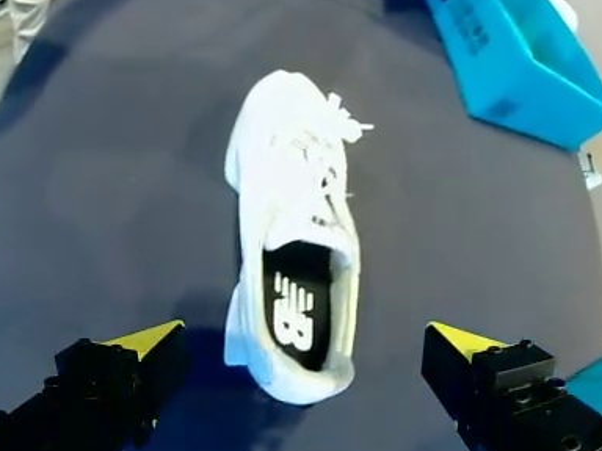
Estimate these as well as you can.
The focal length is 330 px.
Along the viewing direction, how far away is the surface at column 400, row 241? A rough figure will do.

Approx. 33 centimeters.

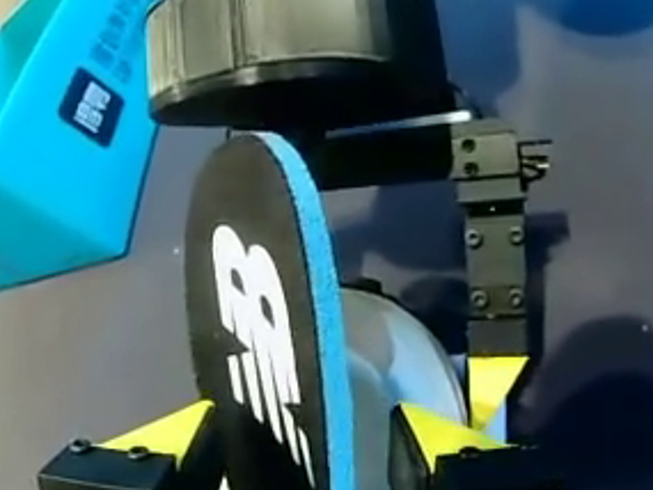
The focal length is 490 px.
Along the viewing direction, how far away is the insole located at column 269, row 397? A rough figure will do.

Approx. 11 centimeters.

